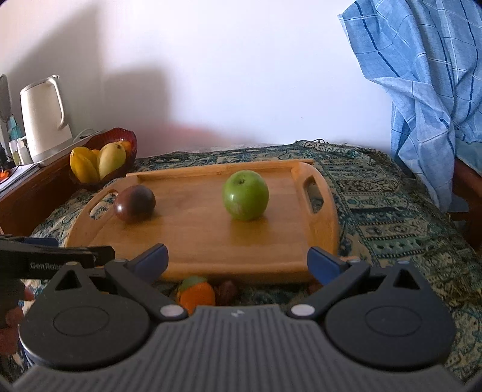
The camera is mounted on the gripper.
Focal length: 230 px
Operator: More than 10 centimetres wide: is that true of the round green apple seen at x=245, y=191?
Robot: nope
Operator: Let me know the depth of the white kettle seen at x=57, y=136. (Unit: centimeters) Tell me briefly.
Robot: Maybe 50.2 centimetres.
Operator: What is the distance between the camera and the wooden tray seen at x=208, y=244 in centimeters? Tell me briefly.
Robot: It's 25.7 centimetres away.
